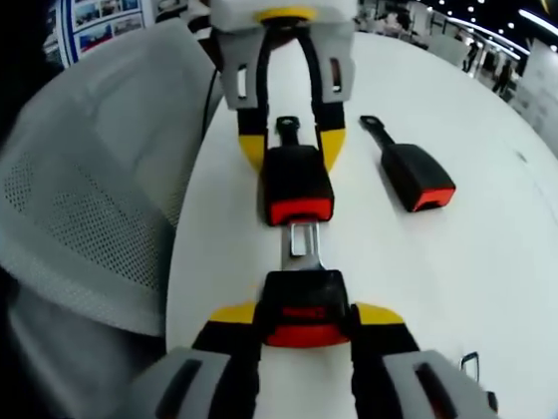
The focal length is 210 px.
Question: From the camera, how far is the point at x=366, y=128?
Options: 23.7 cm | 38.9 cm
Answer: 23.7 cm

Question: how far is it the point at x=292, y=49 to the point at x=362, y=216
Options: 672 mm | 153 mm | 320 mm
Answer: 672 mm

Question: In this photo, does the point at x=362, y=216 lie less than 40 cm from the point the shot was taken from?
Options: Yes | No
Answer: Yes

